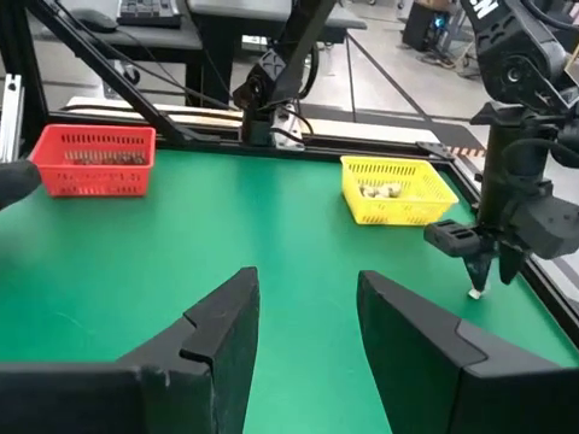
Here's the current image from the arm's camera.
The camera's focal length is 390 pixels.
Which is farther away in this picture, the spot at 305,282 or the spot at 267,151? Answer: The spot at 267,151
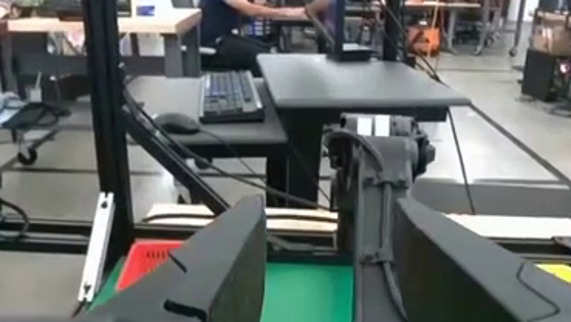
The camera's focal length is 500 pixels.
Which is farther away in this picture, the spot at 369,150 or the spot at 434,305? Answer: The spot at 369,150
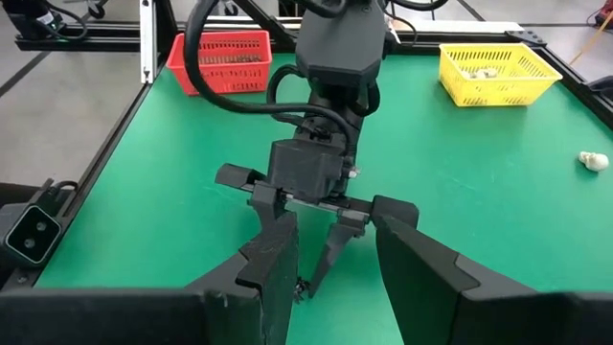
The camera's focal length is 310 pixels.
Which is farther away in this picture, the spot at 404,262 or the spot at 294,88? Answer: The spot at 294,88
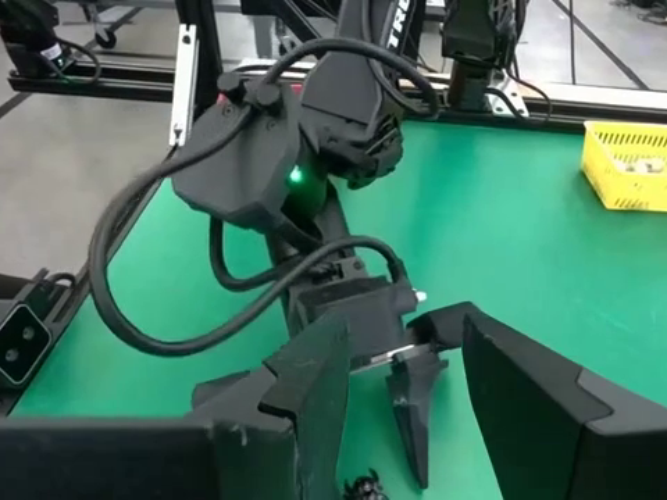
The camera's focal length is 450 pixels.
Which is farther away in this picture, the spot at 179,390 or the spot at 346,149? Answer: The spot at 179,390
